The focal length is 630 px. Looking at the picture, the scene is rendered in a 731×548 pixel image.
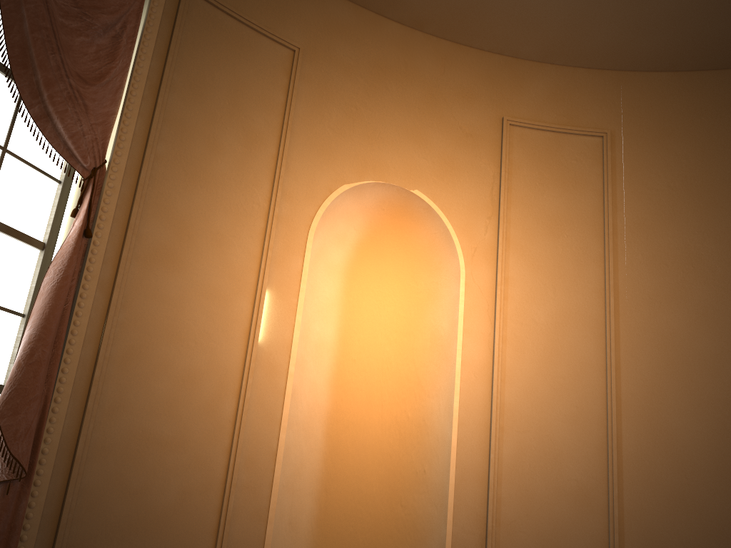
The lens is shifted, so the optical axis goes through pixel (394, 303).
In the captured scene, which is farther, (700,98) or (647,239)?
(700,98)

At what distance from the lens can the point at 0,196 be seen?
255 centimetres

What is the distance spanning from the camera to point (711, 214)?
3.86 metres

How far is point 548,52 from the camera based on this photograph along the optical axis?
13.6ft

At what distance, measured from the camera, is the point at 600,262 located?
3.83 m

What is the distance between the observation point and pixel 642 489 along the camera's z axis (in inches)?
135

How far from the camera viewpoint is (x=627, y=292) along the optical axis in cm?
377

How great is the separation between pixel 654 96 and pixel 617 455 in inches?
92.7

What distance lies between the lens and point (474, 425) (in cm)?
345

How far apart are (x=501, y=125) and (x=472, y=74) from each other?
39 centimetres

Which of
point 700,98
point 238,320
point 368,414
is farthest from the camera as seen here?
point 700,98

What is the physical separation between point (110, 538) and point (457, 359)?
6.22 feet

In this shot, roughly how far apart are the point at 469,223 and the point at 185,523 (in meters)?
2.23

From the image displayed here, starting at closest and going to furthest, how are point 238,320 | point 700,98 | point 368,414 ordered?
point 238,320, point 368,414, point 700,98

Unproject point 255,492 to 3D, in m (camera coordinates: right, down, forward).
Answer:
(-0.64, 0.88, 2.92)

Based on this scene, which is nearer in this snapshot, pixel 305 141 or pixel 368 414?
pixel 305 141

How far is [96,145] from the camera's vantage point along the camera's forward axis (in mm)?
2733

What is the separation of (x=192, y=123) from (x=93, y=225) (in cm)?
74

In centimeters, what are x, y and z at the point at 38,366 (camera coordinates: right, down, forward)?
(-131, 23, 234)

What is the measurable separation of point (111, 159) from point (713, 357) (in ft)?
10.8

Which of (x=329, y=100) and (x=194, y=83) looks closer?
(x=194, y=83)

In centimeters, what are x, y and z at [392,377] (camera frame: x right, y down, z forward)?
(-1, 44, 380)

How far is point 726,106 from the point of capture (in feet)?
13.3
